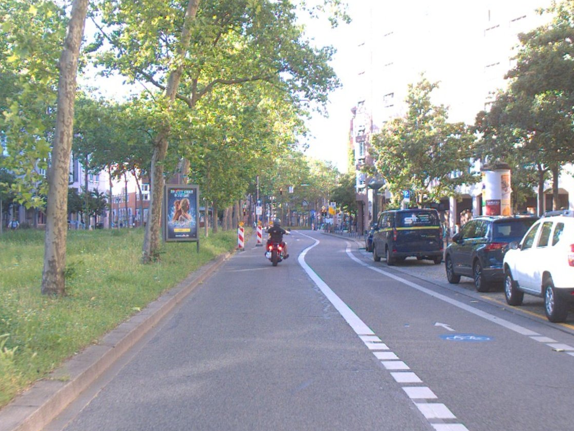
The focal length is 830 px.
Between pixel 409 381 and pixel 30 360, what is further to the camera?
pixel 409 381

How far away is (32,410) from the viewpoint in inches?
235

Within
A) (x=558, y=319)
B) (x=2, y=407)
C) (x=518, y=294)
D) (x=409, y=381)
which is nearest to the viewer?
(x=2, y=407)

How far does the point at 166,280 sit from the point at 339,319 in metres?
5.08

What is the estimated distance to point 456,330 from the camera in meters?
11.7

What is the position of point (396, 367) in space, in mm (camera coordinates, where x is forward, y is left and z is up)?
(8601, -1138, -1511)

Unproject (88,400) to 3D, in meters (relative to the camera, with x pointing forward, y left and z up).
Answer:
(6.95, 1.67, -1.49)

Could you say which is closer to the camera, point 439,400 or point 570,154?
point 439,400

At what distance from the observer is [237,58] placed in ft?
116

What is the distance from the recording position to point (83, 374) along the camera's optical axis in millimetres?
7418

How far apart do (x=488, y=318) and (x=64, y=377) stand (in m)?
7.84

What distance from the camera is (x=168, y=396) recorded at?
716cm

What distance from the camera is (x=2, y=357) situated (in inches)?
269

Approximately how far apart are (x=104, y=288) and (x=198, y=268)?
903 cm

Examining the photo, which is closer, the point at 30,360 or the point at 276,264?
the point at 30,360

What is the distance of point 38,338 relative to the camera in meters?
8.01

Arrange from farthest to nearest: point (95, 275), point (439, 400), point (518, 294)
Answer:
point (95, 275)
point (518, 294)
point (439, 400)

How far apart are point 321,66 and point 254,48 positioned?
2737mm

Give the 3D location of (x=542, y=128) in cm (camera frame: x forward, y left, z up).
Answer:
(2706, -834, 271)

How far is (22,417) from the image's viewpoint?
18.8ft

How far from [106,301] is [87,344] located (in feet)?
11.9

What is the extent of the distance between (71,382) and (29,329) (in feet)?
4.22

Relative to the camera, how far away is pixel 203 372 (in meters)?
8.29
